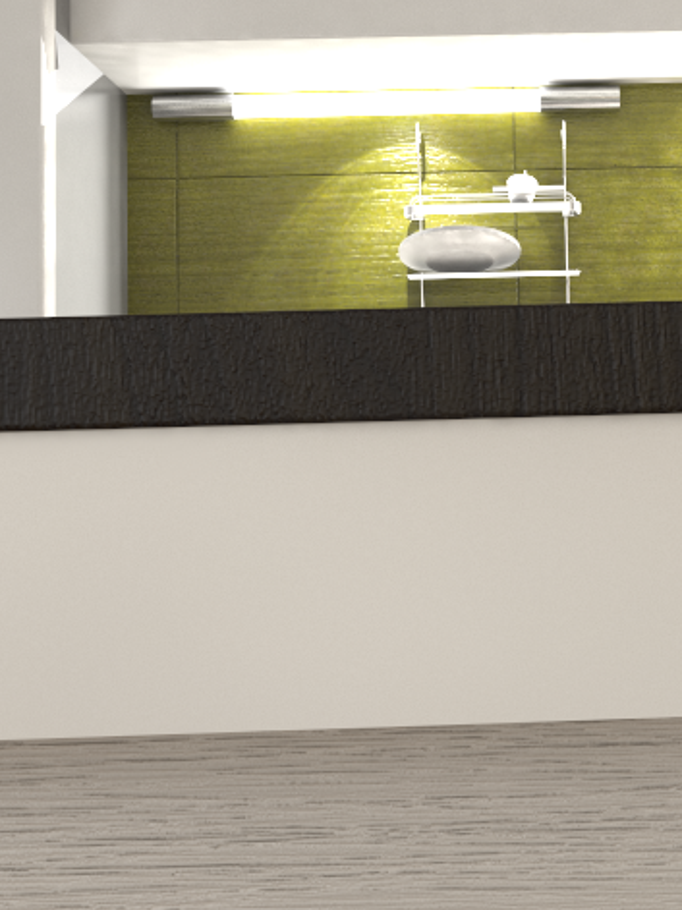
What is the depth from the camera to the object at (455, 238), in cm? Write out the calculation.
Edge pixels: (405, 237), (517, 246)
True size across the view ≈ 16.7 cm
Size in pixels = √((517 − 405)² + (246 − 237)²) = 112 px
Focal length ≈ 1710 px
Distance = focal length × true size ÷ size in pixels = 1710 × 16.7 ÷ 112 = 255.0 cm
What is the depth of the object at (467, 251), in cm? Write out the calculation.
Edge pixels: (398, 248), (521, 248)
True size across the view ≈ 18.3 cm
Size in pixels = 521 − 398 = 123 px
Distance = focal length × true size ÷ size in pixels = 1710 × 18.3 ÷ 123 = 254.4 cm
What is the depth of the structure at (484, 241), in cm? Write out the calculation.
Edge pixels: (420, 124), (420, 308)
True size across the view ≈ 27.8 cm
Size in pixels = 308 − 124 = 184 px
Distance = focal length × true size ÷ size in pixels = 1710 × 27.8 ÷ 184 = 258.4 cm
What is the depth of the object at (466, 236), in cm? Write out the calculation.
Edge pixels: (405, 236), (515, 238)
True size across the view ≈ 16.5 cm
Size in pixels = √((515 − 405)² + (238 − 236)²) = 110 px
Distance = focal length × true size ÷ size in pixels = 1710 × 16.5 ÷ 110 = 256.5 cm
